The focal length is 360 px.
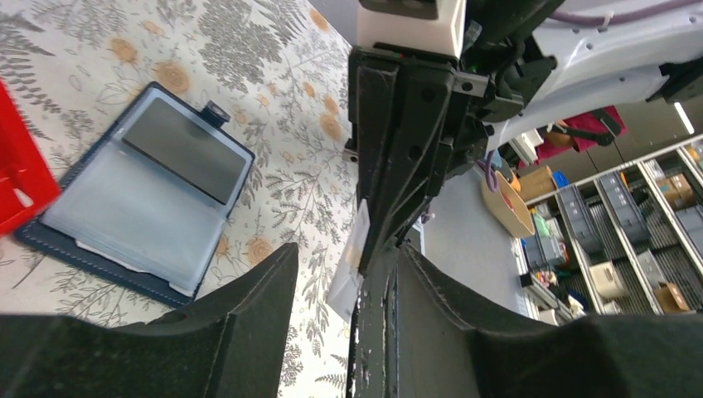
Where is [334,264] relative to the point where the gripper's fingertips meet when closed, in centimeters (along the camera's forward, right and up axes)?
(21.9, -1.7, -4.4)

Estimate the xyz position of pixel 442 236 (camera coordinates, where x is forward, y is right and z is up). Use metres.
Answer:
(0.579, 0.145, -0.055)

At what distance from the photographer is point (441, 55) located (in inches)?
7.61

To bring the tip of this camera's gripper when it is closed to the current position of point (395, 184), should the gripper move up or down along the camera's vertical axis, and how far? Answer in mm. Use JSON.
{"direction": "up", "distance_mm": 29}

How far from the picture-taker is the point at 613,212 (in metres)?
3.603

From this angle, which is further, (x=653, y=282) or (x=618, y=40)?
(x=653, y=282)

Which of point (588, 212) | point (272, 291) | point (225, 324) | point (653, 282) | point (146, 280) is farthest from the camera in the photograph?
point (588, 212)

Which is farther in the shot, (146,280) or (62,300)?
(146,280)

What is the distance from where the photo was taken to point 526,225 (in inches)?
34.30

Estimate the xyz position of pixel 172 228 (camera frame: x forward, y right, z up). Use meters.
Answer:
(0.243, -0.124, -0.018)

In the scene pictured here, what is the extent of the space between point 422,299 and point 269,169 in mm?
281

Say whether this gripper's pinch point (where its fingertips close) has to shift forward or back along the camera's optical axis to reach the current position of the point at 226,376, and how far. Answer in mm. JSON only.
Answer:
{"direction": "back", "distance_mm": 83}

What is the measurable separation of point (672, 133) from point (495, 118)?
0.831m

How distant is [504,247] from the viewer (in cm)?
80.0

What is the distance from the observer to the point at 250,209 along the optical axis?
316 millimetres

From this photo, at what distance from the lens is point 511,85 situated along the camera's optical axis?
0.301 m

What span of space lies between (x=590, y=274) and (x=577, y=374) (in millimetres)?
4136

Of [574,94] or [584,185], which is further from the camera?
[584,185]

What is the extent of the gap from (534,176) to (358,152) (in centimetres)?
477.9

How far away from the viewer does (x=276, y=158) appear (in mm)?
366

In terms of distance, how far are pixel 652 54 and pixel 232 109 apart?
40.0 centimetres

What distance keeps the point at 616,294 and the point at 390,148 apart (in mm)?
3918

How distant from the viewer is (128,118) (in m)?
0.256

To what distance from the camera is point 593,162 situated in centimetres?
429.5

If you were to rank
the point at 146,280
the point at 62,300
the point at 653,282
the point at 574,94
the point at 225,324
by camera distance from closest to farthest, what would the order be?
the point at 225,324 < the point at 62,300 < the point at 146,280 < the point at 574,94 < the point at 653,282

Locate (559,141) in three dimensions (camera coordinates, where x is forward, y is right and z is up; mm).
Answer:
(1515, 885, 263)

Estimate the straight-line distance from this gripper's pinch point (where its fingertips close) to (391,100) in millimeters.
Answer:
91
